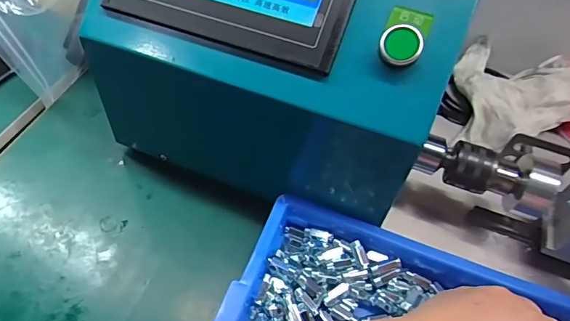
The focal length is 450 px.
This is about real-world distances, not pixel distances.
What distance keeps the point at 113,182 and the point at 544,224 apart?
429mm

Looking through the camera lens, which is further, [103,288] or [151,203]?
[151,203]

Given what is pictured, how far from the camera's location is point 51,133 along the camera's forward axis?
50.7cm

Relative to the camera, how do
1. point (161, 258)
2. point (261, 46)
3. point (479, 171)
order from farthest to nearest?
point (161, 258)
point (479, 171)
point (261, 46)

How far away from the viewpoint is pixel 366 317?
1.349ft

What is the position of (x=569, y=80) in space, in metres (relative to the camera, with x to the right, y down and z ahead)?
(0.307, -0.086, 0.511)

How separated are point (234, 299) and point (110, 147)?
9.69 inches

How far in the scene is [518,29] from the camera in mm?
640

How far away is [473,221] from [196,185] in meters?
0.281

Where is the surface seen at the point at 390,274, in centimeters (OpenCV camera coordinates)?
(9.7, 10.7, 42.6)

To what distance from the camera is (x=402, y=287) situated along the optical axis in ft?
1.380

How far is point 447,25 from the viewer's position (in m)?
0.324

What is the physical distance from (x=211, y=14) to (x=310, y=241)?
228 mm

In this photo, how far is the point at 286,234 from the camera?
44.7 cm

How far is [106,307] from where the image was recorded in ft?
1.319

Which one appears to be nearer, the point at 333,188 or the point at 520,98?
the point at 333,188

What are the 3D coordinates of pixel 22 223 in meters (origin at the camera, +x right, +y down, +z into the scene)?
(-0.272, 0.065, 0.441)

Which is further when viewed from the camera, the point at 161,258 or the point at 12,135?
the point at 12,135

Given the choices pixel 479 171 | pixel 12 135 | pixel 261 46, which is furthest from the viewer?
pixel 12 135

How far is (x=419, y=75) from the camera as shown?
1.086ft

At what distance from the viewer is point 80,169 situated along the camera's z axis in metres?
0.485

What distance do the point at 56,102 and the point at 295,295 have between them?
37.9 centimetres

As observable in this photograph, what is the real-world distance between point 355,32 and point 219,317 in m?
0.248
